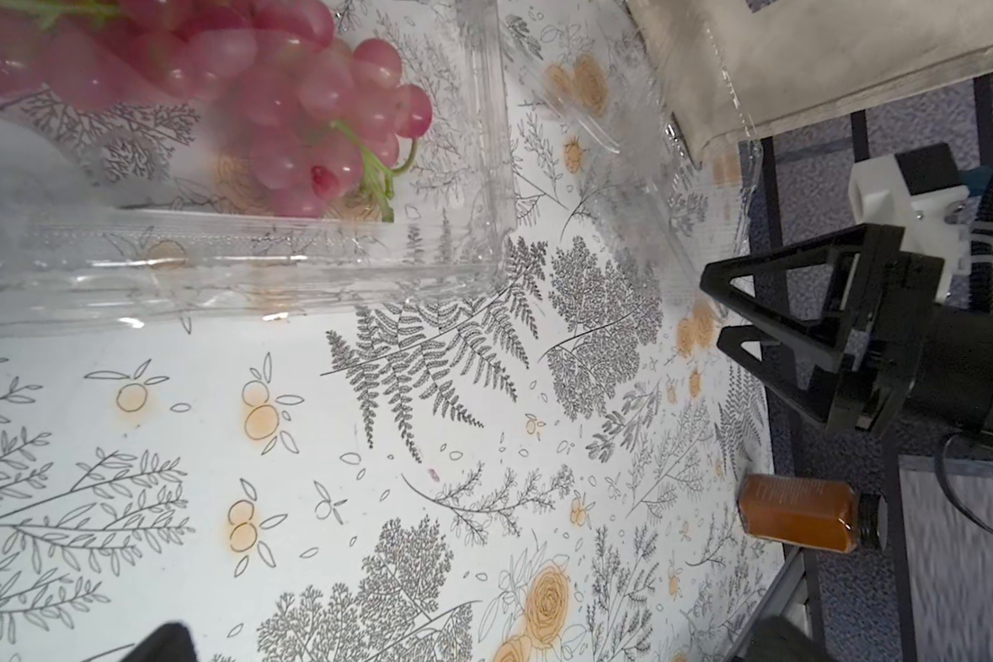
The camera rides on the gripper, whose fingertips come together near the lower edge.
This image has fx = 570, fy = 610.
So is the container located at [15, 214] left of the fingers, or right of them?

left

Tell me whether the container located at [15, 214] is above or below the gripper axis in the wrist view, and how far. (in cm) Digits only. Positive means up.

4.2

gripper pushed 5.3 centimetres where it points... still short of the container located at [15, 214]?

Yes

